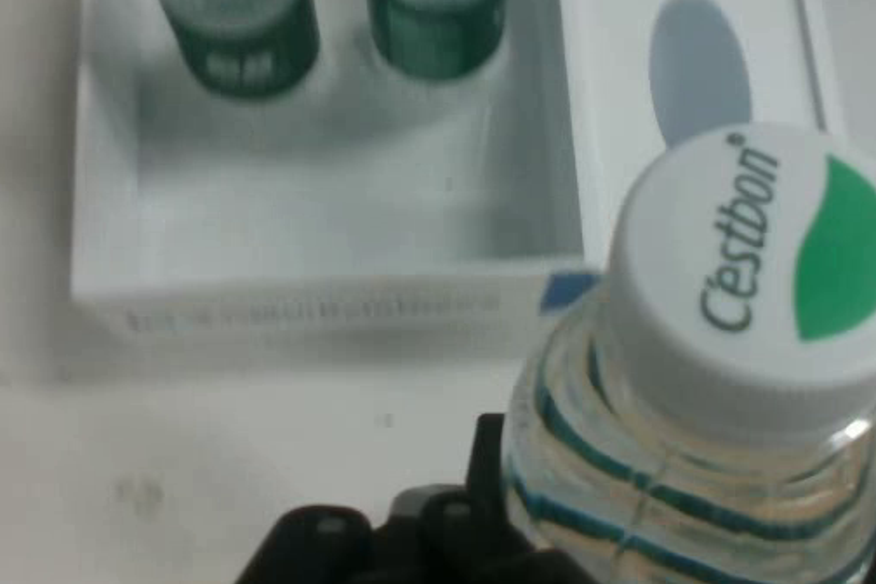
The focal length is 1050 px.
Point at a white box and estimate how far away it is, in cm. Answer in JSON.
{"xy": [364, 200], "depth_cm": 48.7}
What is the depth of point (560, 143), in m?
0.457
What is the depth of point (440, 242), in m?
0.483
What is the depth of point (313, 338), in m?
0.469
